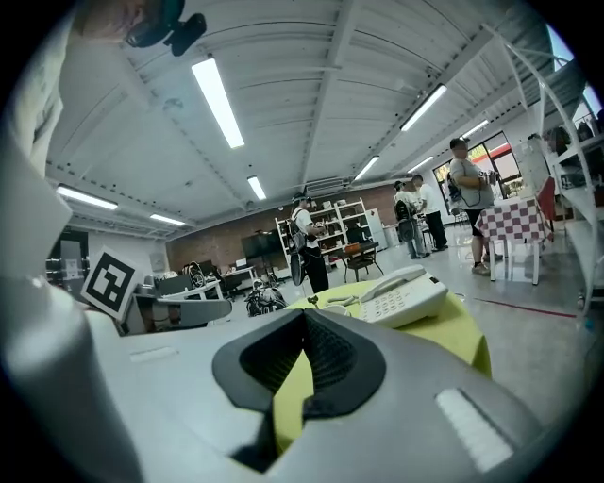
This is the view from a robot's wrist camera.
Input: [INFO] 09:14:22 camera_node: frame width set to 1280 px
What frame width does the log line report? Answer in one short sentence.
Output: The log reports a frame width of 1280 px.
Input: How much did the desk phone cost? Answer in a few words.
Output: Can't tell from the photo.
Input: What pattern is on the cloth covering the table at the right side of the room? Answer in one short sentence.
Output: It has a checkered pattern.
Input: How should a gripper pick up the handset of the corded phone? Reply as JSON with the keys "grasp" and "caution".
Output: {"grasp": "close gently around the middle of the handset and lift straight up", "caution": "avoid pressing the keys or pulling on the cord"}
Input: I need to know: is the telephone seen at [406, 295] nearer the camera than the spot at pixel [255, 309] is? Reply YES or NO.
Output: YES
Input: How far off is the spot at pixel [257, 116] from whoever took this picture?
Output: 150 cm
